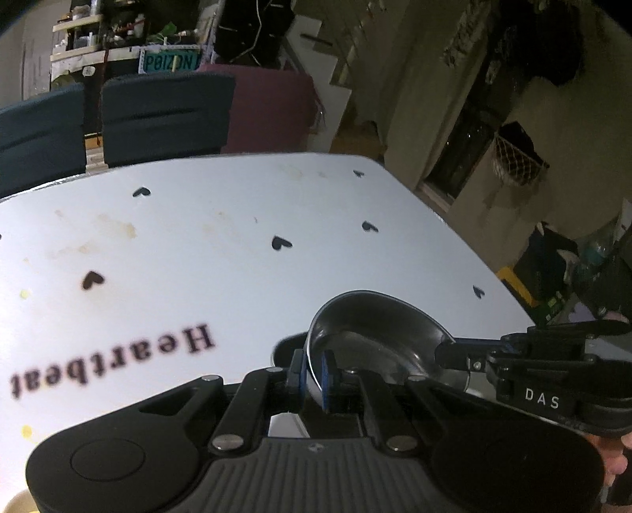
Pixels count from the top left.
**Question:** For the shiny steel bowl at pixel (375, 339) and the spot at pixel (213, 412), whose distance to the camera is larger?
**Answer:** the shiny steel bowl at pixel (375, 339)

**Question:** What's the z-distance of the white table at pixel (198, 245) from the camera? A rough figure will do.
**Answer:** ~330 mm

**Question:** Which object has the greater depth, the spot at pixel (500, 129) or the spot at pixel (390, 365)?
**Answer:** the spot at pixel (500, 129)

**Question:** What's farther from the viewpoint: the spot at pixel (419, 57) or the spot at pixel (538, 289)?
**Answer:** the spot at pixel (419, 57)

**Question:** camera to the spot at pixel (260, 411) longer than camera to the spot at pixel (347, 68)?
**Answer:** no

